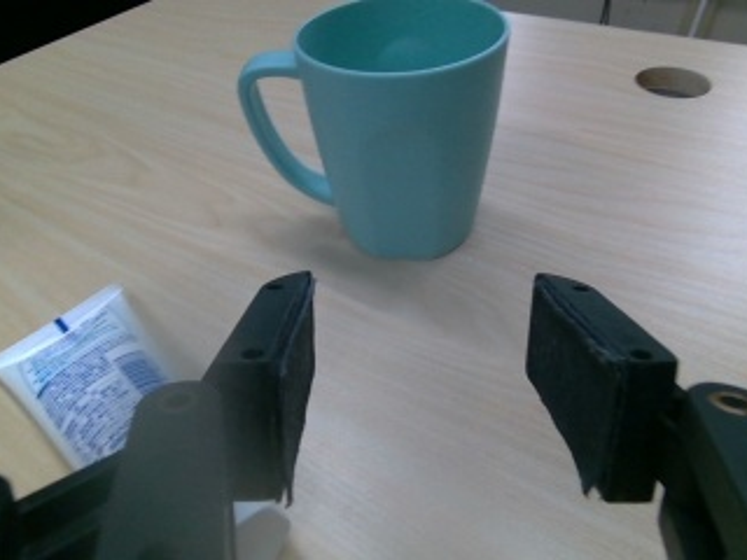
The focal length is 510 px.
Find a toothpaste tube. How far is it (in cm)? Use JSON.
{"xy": [80, 369], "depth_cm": 19.1}
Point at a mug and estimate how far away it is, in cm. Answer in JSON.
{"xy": [407, 173], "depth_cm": 21.2}
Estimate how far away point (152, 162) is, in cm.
33.8
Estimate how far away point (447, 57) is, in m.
0.24
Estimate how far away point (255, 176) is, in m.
0.32
